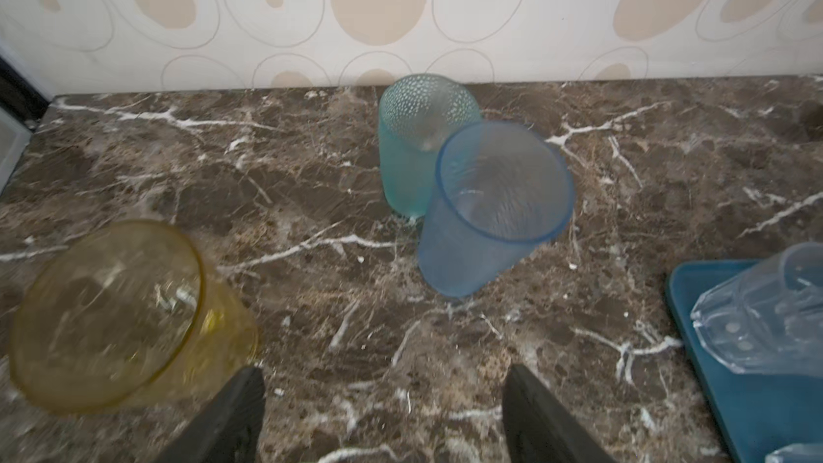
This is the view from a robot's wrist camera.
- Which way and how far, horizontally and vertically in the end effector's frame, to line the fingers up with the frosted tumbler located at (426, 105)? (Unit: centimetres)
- The alignment correction needed for the frosted tumbler located at (426, 105) in gripper coordinates is 3.9 cm to the right and 2.5 cm up.
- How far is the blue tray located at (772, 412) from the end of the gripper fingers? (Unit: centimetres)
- Distance from the claw tips to the blue tray is estimated at 37.6 cm.
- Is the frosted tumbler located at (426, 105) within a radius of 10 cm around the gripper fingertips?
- no
